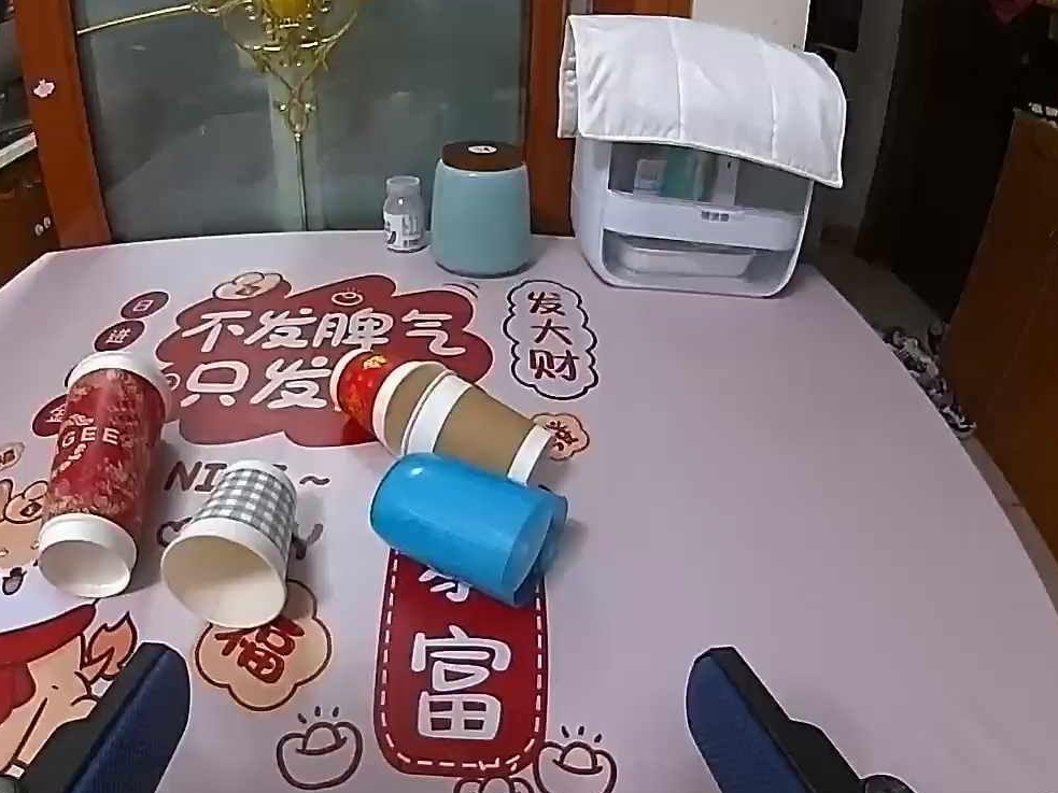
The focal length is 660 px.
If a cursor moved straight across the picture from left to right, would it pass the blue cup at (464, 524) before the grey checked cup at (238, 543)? no
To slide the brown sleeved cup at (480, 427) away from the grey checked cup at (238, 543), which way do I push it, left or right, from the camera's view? right
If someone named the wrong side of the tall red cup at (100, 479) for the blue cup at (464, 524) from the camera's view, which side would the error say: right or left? left
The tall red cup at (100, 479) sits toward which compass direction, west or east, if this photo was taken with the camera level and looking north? west
